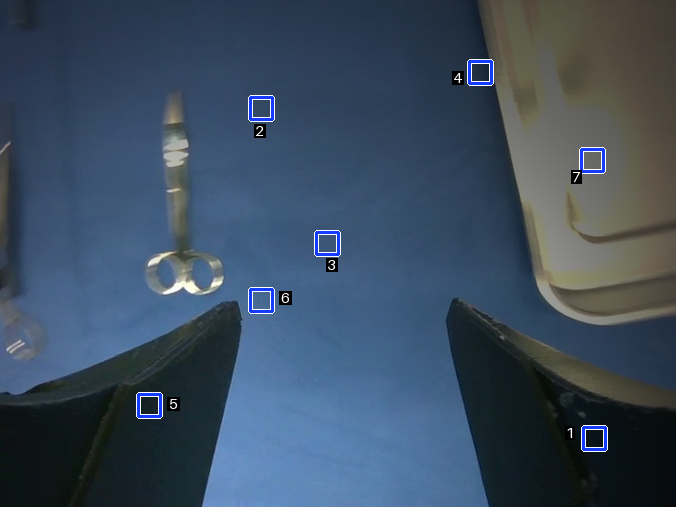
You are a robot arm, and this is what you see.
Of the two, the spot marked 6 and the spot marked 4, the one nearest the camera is the spot marked 4.
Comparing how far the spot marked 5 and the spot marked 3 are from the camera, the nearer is the spot marked 5.
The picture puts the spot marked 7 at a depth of 230mm.
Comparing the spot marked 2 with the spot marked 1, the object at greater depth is the spot marked 2.
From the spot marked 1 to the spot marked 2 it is 251mm.
